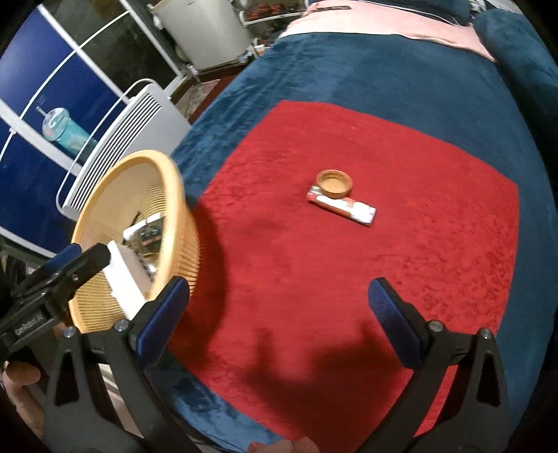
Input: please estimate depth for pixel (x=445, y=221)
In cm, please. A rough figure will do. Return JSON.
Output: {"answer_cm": 20}
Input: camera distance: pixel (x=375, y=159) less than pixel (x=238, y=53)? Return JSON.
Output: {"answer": true}
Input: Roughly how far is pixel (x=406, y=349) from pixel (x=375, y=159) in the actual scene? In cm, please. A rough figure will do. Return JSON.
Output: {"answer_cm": 25}
